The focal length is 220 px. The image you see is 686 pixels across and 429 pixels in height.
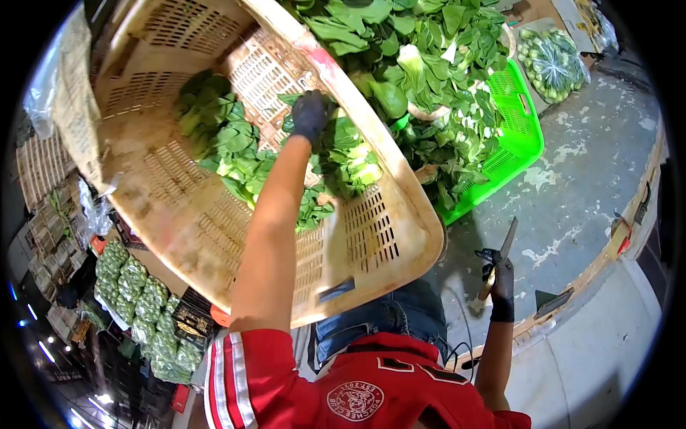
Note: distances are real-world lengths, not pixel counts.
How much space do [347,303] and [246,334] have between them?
247mm

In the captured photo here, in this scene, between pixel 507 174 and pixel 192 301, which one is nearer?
pixel 507 174

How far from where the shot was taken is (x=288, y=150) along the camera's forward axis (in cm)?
36.0

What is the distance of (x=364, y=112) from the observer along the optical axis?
212 mm

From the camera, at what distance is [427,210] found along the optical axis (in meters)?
0.271

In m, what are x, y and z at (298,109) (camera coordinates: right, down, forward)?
(-0.089, -0.223, 0.422)

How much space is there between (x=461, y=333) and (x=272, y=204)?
2.242ft

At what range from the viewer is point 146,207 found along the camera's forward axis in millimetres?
341

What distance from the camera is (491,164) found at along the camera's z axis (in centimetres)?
86.5

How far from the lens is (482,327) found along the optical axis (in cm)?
52.5

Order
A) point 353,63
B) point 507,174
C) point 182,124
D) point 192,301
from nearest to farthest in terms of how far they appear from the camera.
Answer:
point 353,63 < point 182,124 < point 507,174 < point 192,301

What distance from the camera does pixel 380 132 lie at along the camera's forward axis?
222 millimetres

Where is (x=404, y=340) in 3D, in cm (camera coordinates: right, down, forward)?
(12.0, 23.3, 34.9)

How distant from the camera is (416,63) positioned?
372mm

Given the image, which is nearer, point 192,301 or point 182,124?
point 182,124

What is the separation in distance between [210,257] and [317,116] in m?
0.404

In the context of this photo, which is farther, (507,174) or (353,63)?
(507,174)

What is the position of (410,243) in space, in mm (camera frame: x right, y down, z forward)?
(123, 50, 374)

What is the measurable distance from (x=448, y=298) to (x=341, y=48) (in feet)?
2.644

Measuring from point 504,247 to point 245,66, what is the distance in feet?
2.551

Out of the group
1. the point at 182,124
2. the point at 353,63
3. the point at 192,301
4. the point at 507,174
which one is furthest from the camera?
the point at 192,301

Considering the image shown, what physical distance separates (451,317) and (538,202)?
581 millimetres

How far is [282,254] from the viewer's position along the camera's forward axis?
25.8 cm
